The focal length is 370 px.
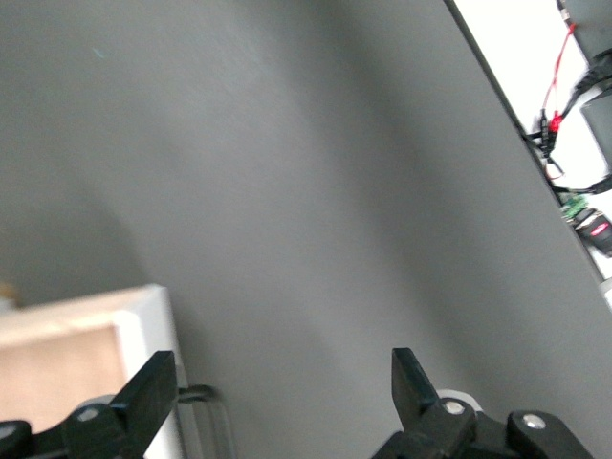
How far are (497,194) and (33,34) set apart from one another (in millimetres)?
530

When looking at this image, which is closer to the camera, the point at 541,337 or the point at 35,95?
the point at 35,95

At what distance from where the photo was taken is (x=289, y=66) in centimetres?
40.3

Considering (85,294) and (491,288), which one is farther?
(491,288)

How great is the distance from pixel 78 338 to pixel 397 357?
10.04 inches

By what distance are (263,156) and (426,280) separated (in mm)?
237

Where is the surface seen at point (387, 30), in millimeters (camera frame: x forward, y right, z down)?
(411, 88, -227)

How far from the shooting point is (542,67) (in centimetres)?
44.0

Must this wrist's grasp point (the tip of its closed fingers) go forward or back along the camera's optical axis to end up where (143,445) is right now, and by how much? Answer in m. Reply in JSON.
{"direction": "back", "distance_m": 0.043}

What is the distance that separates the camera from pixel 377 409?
1.456 ft

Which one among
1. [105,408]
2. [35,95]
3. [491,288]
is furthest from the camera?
[491,288]

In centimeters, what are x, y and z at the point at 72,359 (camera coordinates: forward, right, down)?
(28.3, -18.2, 9.7)

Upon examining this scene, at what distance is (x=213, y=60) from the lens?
0.39 m

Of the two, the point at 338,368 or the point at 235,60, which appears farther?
the point at 338,368

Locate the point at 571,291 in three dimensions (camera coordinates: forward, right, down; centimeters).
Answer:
(46.1, 32.9, 7.2)

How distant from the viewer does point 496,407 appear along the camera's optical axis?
18.16 inches

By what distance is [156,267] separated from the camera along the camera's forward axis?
1.322 ft

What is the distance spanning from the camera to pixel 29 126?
0.38m

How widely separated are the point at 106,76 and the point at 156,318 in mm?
262

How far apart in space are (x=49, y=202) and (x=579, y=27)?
634 mm

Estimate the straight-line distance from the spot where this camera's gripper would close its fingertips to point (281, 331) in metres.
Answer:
0.27

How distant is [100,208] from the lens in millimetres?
392

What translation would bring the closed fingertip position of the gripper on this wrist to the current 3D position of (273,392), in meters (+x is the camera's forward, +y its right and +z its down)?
(0.264, -0.030, 0.122)

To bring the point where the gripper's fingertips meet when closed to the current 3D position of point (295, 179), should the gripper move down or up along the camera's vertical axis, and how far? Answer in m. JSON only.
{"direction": "up", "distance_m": 0.123}

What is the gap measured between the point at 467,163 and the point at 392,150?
92mm

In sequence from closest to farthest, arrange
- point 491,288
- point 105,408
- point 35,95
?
point 105,408 < point 35,95 < point 491,288

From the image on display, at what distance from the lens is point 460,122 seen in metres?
0.43
